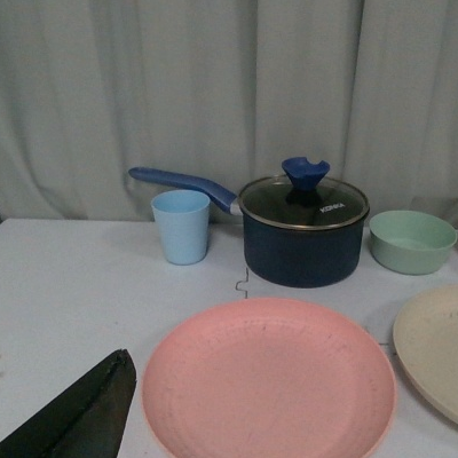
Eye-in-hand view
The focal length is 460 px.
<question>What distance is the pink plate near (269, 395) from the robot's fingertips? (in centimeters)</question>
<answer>34.1 cm</answer>
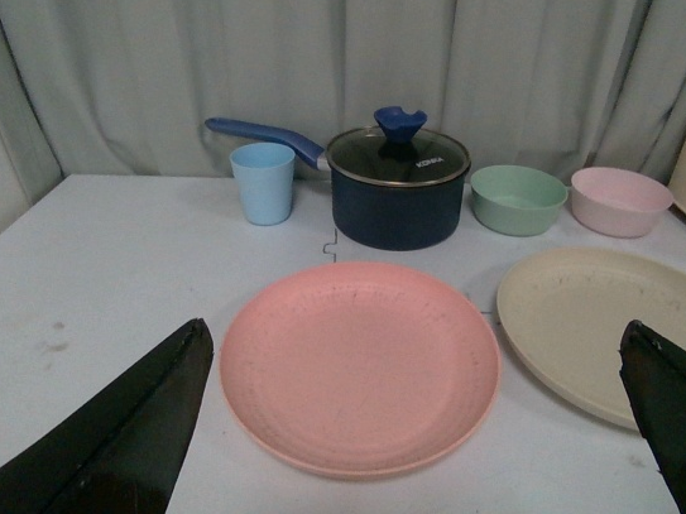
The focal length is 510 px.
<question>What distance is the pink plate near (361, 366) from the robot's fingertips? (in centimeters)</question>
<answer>34.2 cm</answer>
